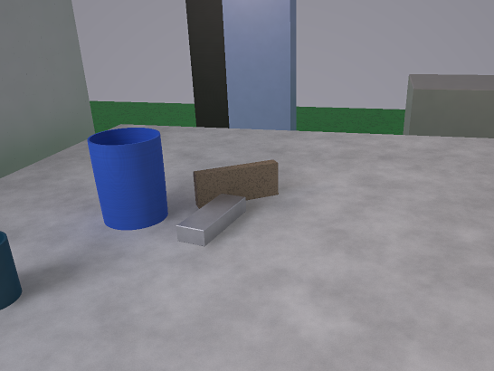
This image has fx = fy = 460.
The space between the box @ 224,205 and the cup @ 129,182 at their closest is 0.052 m.
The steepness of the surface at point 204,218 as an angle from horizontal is 0 degrees.
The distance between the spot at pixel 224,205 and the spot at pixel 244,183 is 0.072 m.
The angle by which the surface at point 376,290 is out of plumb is 90 degrees.
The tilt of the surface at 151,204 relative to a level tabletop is 88 degrees.
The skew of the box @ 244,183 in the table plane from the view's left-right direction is 20 degrees.
